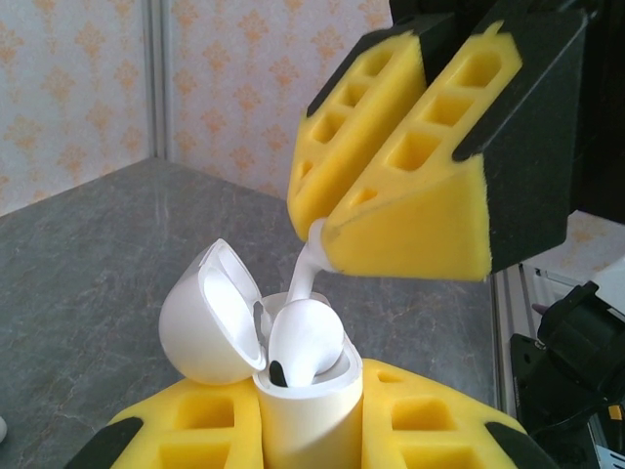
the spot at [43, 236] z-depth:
0.53 metres
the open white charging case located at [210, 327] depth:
0.06 metres
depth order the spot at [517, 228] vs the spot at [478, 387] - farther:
the spot at [478, 387]
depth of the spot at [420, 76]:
0.11 metres
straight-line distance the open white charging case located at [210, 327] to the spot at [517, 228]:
0.07 metres
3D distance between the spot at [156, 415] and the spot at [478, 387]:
0.46 metres
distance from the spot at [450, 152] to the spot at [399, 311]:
0.47 metres
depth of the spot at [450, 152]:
0.08 metres
